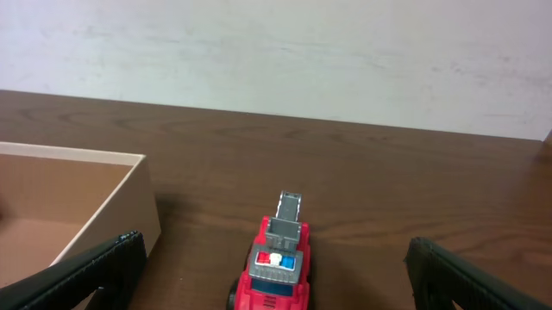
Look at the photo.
Q: Along the gripper's pointing direction, would the glossy red toy fire truck at pixel (x=271, y=287) lie beyond a 10 cm advance?
A: No.
Q: Which way and how far, horizontally and vertically, to line the fingers up with the glossy red toy fire truck at pixel (x=271, y=287)? Give it in cm. A rough figure will do. Reply in plain English.
A: Lining up the fingers on the glossy red toy fire truck at pixel (x=271, y=287) means moving them 0 cm to the left and 11 cm down.
